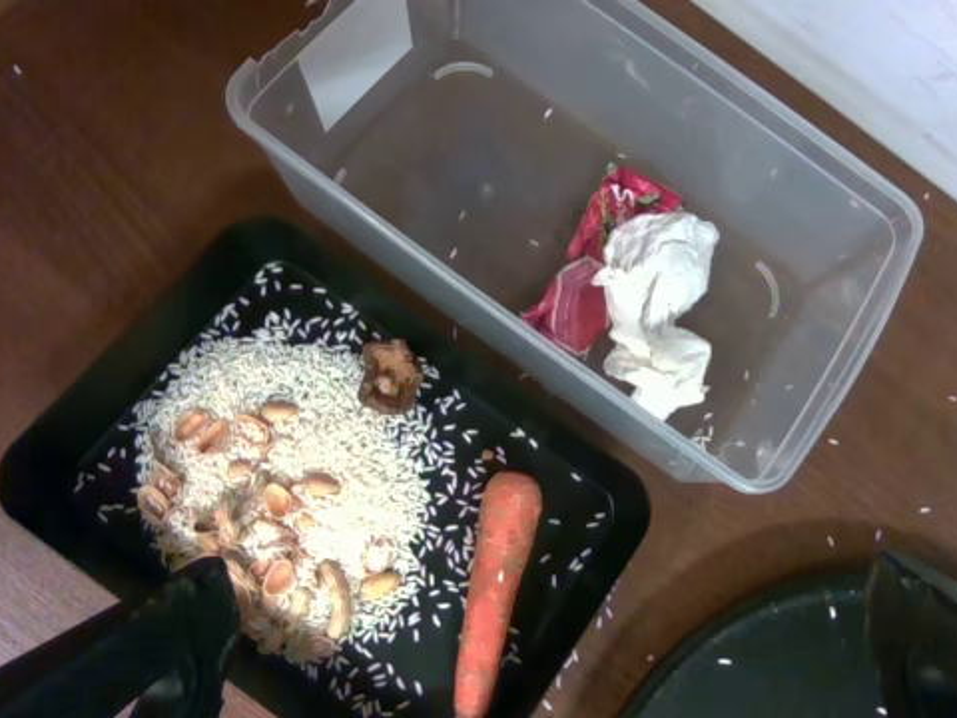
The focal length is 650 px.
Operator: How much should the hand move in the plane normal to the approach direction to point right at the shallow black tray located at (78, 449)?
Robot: left: 0.248 m, down: 0.116 m
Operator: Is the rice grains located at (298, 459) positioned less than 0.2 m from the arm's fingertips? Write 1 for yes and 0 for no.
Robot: 0
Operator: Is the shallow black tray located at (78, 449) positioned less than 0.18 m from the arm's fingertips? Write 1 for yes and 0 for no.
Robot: 0
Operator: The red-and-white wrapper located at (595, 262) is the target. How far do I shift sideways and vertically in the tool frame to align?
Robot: right: 0.023 m, down: 0.047 m
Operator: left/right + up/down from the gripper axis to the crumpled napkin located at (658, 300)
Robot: right: 0.061 m, down: 0.066 m
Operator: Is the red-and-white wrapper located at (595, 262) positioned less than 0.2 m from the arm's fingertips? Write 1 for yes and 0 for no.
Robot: 0
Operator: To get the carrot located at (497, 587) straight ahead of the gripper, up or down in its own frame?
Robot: down
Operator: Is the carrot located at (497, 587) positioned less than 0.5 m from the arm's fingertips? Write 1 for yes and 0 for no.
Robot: 1
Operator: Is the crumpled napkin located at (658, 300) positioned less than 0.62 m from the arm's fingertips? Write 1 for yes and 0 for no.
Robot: 1
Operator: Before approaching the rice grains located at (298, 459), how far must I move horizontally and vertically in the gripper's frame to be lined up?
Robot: left: 0.139 m, down: 0.129 m
